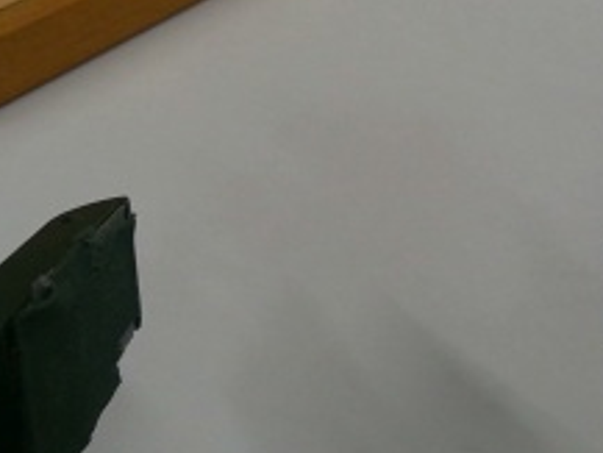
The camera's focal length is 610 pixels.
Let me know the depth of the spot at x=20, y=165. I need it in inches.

6.1 in.

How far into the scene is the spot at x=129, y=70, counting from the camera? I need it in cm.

17.4 cm.

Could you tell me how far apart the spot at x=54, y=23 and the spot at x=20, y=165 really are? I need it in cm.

3.9 cm.

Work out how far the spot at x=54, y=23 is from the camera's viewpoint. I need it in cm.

15.9 cm.

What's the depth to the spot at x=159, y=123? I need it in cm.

16.4 cm.

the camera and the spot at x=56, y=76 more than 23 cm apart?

No.

